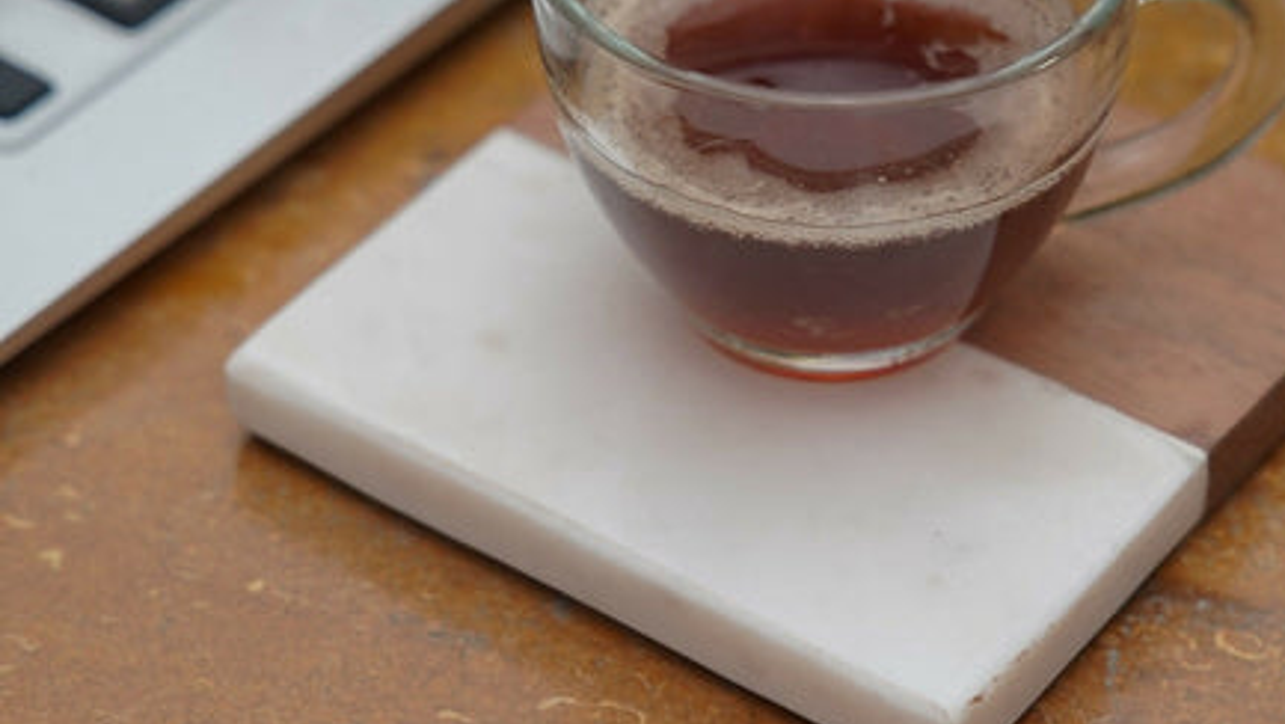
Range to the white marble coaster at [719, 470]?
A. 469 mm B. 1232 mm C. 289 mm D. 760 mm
A
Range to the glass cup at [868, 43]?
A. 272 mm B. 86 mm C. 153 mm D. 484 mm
D
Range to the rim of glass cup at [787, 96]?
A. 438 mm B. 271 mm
A
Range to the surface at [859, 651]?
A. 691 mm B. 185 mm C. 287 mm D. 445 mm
D
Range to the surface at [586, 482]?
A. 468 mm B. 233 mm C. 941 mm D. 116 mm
A
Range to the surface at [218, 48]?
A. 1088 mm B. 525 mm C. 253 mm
B
